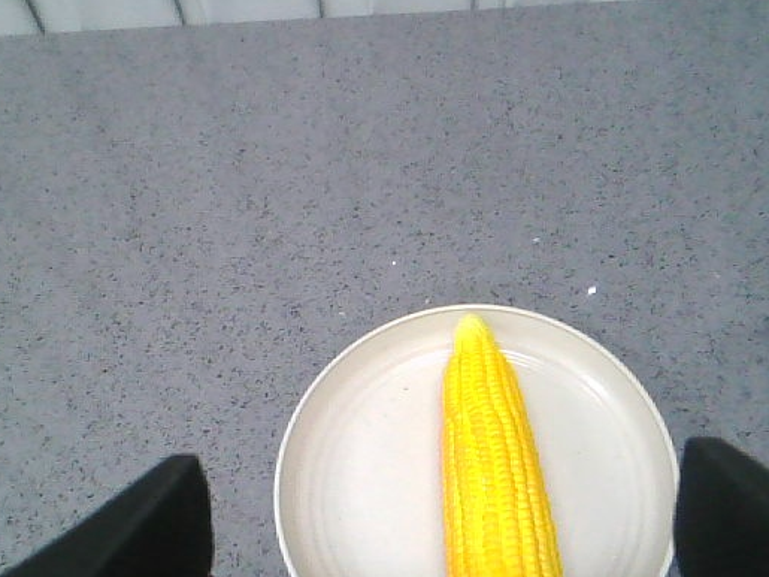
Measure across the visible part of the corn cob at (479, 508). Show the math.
True size ≈ 4.7 cm
Edges: (443, 513), (547, 499)
Apparent size = √((547 - 443)² + (513 - 499)²) = 105 px
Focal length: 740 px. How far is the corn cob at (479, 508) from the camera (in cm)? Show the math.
Distance = focal length · true size / apparent size = 740 · 4.7 / 105 = 33.1 cm
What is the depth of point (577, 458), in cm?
38.1
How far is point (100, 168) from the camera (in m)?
0.541
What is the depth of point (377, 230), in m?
0.490
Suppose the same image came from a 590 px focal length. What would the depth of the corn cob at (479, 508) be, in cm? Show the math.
Distance = focal length · true size / apparent size = 590 · 4.7 / 105 = 26.4 cm
